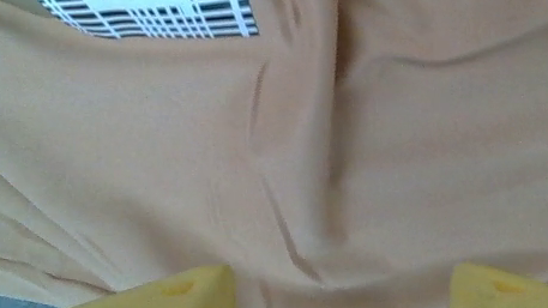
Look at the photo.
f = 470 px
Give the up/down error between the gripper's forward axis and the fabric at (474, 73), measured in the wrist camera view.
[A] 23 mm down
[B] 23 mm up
[B]
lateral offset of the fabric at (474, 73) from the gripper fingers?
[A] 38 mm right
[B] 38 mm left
[A]
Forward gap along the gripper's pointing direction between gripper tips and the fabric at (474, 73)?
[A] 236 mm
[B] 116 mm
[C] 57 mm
[C]
